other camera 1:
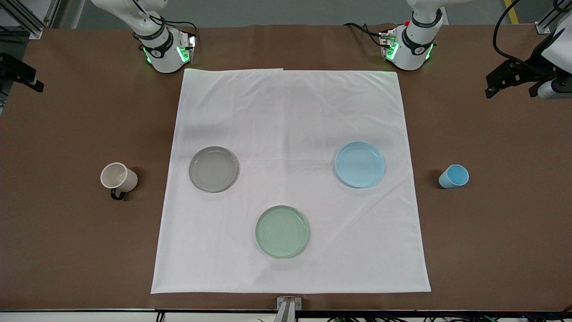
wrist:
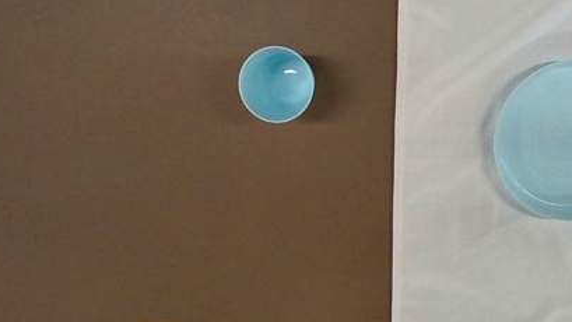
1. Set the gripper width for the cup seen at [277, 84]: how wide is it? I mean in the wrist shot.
3.4 in or so.
